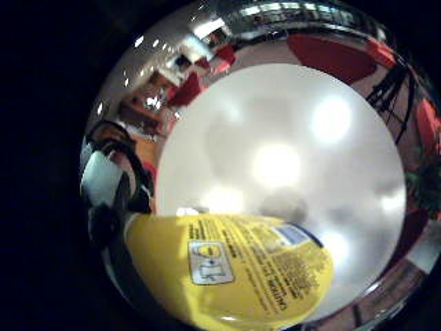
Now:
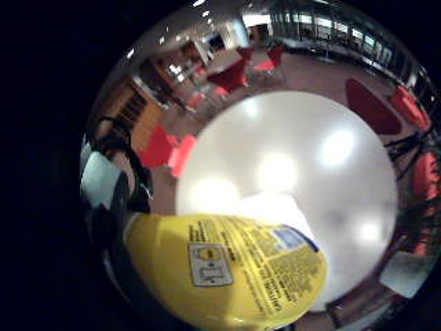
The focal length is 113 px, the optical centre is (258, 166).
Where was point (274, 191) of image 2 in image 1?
[193, 200]
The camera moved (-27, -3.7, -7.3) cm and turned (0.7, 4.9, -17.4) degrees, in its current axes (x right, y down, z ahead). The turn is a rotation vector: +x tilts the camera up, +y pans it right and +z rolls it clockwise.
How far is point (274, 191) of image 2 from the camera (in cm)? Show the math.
In image 1: (193, 200)
Lens distortion: too large to triangulate
Estimated depth ≈ 32.8 cm
